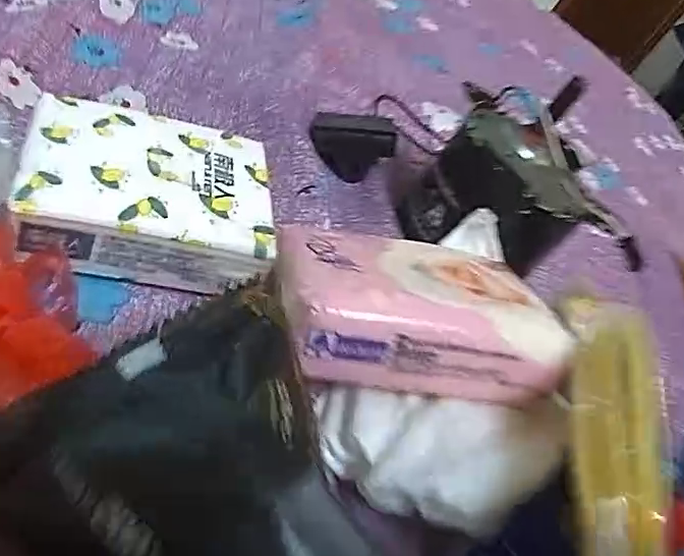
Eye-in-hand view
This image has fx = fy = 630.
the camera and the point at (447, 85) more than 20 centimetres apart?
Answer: yes
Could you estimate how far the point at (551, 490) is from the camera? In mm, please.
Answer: approx. 137 millimetres
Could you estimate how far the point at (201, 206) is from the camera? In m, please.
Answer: approx. 0.164 metres
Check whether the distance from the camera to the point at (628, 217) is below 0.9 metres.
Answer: yes
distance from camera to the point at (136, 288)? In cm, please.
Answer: approx. 16.8 centimetres
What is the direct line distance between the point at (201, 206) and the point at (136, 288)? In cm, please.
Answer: approx. 2.9 centimetres
